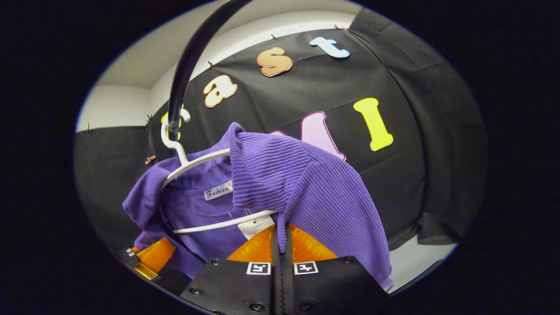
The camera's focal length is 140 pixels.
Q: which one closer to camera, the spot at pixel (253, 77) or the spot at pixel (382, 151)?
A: the spot at pixel (382, 151)
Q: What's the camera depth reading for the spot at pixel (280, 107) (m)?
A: 0.635 metres
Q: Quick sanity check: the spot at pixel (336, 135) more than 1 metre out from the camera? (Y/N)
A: N
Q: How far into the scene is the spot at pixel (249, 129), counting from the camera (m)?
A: 0.666 metres
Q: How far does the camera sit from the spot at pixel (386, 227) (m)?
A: 0.600 metres
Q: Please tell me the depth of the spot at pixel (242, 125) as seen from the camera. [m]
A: 0.672 metres
